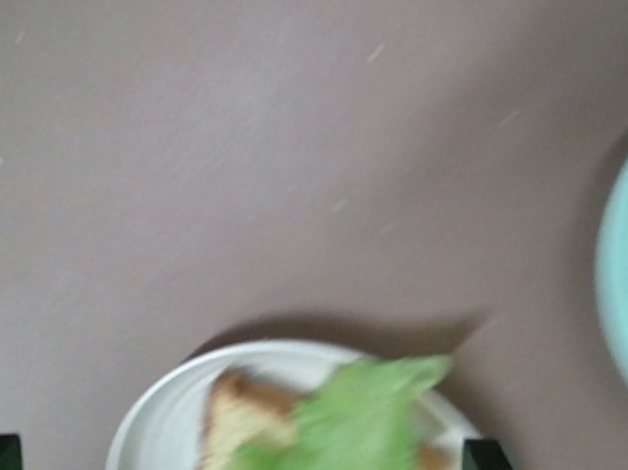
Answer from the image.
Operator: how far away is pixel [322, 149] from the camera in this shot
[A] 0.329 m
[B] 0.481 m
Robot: A
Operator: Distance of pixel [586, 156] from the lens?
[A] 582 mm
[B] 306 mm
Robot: B
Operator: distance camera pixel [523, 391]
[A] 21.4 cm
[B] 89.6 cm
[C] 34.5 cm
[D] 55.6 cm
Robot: C
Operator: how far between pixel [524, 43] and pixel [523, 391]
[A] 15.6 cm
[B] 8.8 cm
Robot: A
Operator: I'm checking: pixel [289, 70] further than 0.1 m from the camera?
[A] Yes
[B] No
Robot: A
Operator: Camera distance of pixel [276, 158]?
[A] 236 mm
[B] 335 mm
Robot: B
